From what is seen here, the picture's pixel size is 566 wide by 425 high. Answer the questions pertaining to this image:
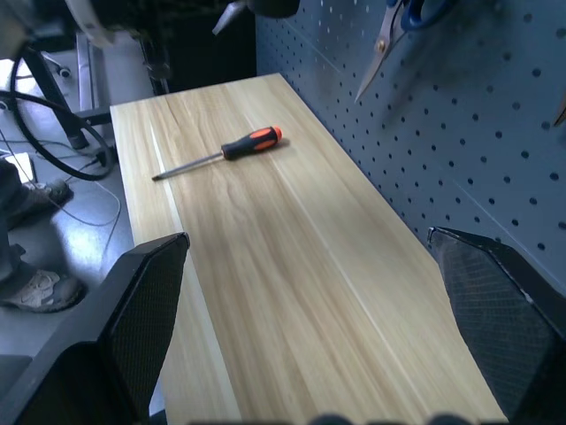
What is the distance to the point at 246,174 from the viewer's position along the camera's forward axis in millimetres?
443

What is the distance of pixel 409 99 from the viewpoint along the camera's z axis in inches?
13.03

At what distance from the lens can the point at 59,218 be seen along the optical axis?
4.084 feet

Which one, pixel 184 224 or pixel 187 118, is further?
pixel 187 118

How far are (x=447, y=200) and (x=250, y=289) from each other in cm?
20.4

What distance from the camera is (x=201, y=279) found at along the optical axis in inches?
13.52

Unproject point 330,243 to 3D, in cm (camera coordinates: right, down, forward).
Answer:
(5.4, 3.4, 37.5)

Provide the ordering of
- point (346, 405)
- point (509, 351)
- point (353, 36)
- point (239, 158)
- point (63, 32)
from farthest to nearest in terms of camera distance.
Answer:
point (239, 158)
point (353, 36)
point (346, 405)
point (63, 32)
point (509, 351)

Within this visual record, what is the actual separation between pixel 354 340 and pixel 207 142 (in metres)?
0.321

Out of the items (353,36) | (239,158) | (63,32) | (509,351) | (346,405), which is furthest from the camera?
(239,158)

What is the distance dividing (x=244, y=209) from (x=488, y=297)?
13.40 inches

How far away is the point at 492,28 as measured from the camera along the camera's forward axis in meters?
0.234

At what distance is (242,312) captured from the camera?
0.323 m

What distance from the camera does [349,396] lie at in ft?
0.921

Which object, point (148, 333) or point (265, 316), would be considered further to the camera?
point (265, 316)

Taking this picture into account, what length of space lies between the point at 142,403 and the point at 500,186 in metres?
0.286

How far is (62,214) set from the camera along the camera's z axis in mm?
1258

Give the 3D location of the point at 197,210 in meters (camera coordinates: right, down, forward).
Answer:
(-0.095, -0.003, 0.403)

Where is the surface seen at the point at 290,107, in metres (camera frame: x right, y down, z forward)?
(0.017, -0.164, 0.543)

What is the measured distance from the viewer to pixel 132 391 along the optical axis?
66mm

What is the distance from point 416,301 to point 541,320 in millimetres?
294

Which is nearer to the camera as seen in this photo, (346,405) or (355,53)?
(346,405)

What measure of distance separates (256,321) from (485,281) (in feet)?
0.861
